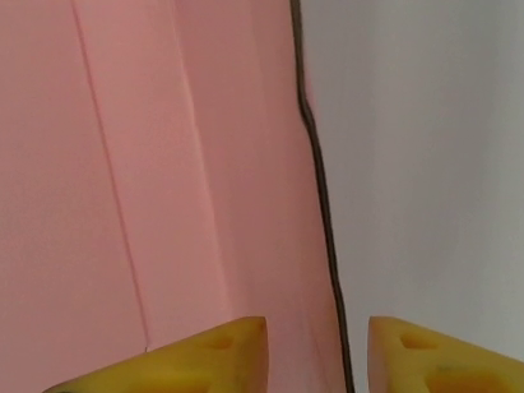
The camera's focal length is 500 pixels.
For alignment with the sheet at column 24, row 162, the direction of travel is left.
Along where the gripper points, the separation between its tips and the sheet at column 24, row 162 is 9 cm.
